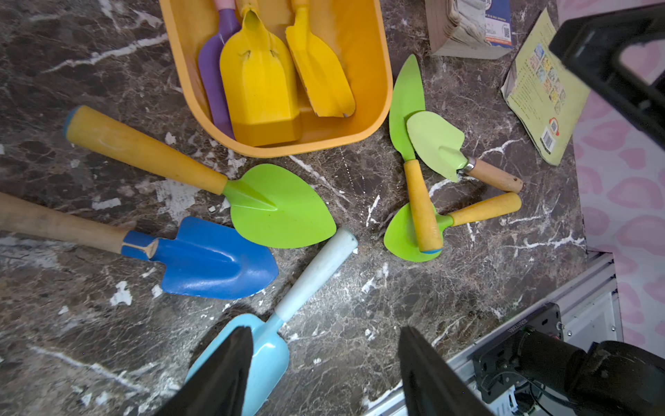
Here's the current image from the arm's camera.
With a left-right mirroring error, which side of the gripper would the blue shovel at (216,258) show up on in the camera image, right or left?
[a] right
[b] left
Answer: [a]
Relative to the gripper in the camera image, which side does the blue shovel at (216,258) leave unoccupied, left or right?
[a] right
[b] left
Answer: [a]
